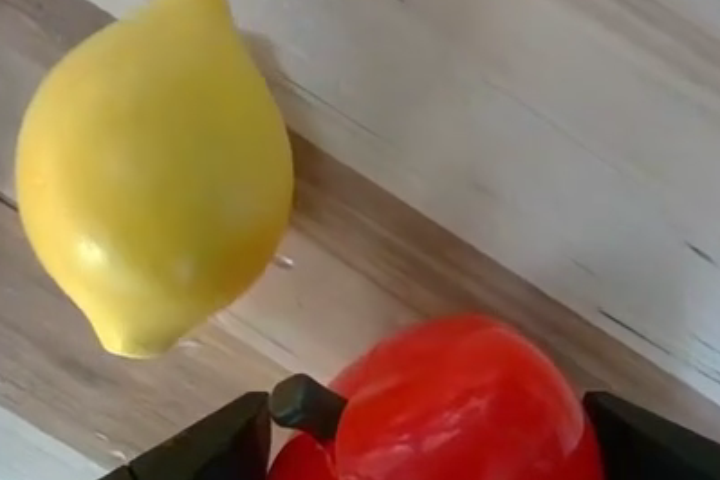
Would the yellow lemon mostly fit inside a crop of the image's right half? -> no
Counting everything to the gripper's right as seen by the camera, is the yellow lemon one of the things counted? -> no
